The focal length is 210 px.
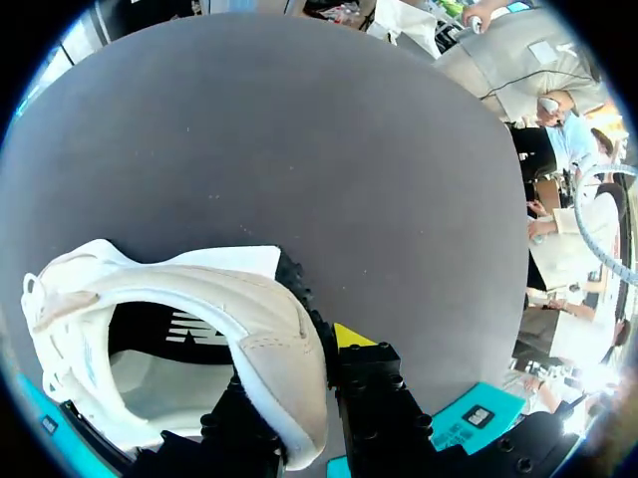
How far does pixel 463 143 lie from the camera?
25.1 cm

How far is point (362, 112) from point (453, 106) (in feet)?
0.742

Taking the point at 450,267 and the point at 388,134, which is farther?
the point at 450,267

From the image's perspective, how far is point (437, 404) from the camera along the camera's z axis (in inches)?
9.20

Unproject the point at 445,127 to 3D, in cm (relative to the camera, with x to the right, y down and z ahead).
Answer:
(19.2, -17.4, 23.8)

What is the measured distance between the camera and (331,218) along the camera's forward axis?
0.584ft

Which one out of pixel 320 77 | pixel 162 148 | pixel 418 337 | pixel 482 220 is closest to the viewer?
pixel 162 148

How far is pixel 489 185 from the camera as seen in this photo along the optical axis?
0.274 metres

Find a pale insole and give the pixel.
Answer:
(160,374)

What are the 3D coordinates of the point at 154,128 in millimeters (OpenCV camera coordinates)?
(-150, -106, 128)

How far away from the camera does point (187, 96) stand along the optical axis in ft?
0.449

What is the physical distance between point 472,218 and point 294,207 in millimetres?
256

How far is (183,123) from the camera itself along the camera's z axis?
0.453ft

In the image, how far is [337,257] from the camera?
17.9 centimetres

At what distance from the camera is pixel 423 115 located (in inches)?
8.79

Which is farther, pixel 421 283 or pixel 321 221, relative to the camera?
pixel 421 283

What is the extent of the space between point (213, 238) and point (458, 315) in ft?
1.007

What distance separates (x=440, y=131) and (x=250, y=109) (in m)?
0.250
